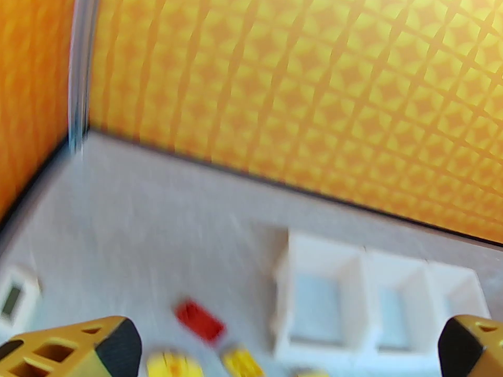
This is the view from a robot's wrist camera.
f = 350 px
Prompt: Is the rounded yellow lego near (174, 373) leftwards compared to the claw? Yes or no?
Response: yes

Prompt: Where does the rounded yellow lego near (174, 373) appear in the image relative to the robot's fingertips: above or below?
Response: below

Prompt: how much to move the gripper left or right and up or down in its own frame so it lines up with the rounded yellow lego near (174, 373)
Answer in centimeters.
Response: 10.6 centimeters left; 26.9 centimeters down

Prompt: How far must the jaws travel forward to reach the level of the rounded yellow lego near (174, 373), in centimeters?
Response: 12.3 centimeters

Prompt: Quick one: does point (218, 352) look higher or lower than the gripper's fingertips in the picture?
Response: lower

